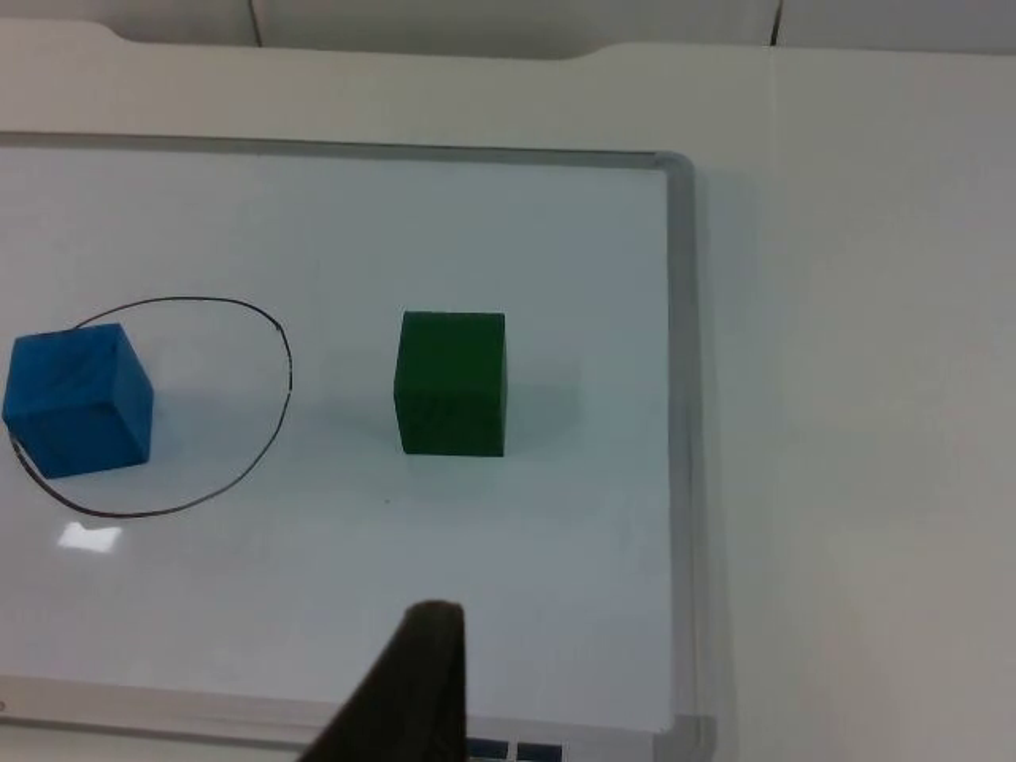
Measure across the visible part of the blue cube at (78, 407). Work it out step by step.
Real size ≈ 6.7 cm
Edge pixels: (66, 330), (88, 472)
Size in pixels = √((88 − 66)² + (472 − 330)²) = 144 px
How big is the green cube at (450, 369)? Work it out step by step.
Real size ≈ 6.8 cm
Edge pixels: (450, 313), (450, 454)
Size in pixels = 454 − 313 = 141 px
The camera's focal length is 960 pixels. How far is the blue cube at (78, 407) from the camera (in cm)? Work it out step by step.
Distance = focal length × real size / size in pixels = 960 × 6.7 / 144 = 44.7 cm
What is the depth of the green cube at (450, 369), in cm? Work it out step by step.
Distance = focal length × real size / size in pixels = 960 × 6.8 / 141 = 46.3 cm
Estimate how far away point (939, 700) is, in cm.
38.6
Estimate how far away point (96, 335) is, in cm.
45.6
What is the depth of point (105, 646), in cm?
41.3
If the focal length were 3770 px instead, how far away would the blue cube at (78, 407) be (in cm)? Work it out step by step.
Distance = focal length × real size / size in pixels = 3770 × 6.7 / 144 = 175.4 cm
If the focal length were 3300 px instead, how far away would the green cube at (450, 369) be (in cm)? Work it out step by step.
Distance = focal length × real size / size in pixels = 3300 × 6.8 / 141 = 159.1 cm
